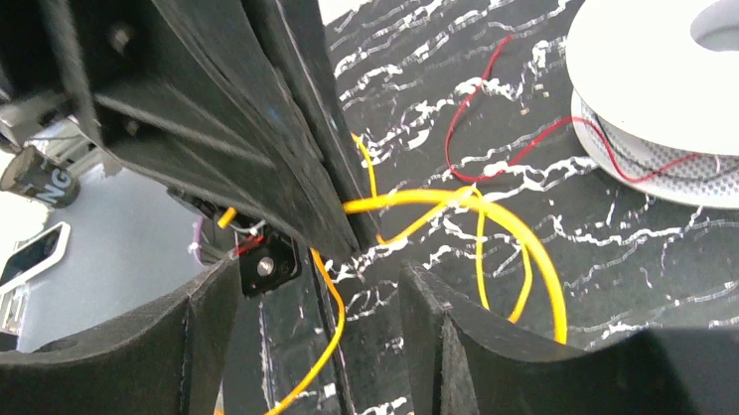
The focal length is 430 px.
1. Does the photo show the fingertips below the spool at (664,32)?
Yes.
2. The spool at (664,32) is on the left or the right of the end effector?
Right, judging by the image.
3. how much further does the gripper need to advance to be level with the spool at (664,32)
Still 19.7 cm.
